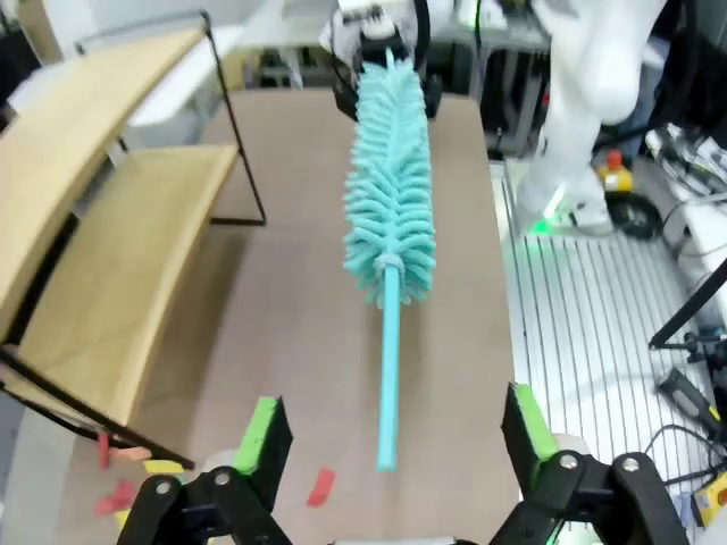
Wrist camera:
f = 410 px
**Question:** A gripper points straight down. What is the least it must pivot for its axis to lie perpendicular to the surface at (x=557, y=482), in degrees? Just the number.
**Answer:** 33

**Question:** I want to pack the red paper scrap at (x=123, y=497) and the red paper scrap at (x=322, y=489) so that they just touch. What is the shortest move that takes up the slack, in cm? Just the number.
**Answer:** 22.7

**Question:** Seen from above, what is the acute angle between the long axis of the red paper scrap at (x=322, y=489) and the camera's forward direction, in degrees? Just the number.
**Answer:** 20

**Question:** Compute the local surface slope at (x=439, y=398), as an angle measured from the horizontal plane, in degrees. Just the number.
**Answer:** 0

